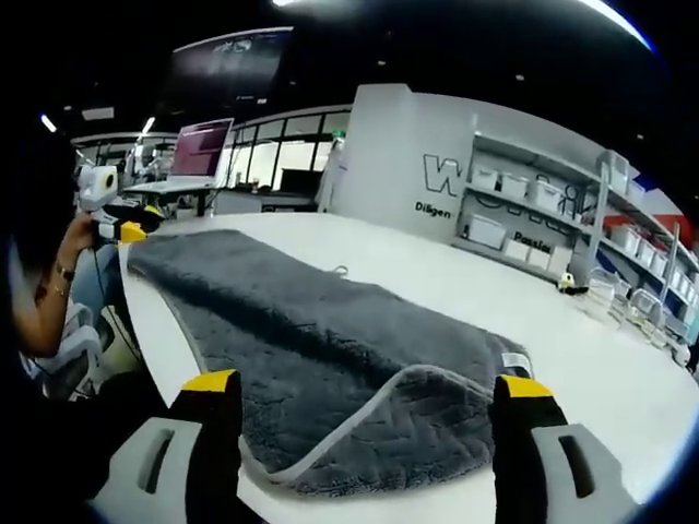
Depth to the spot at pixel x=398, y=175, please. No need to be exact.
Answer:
2.76 m
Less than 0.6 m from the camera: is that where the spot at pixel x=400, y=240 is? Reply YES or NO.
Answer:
NO
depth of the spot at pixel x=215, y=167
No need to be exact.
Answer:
0.61 m
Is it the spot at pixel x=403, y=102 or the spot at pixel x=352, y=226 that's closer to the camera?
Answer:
the spot at pixel x=352, y=226
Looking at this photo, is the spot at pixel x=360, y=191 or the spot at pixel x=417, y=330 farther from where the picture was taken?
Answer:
the spot at pixel x=360, y=191
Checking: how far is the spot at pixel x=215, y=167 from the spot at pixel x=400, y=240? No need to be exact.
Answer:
0.77 m
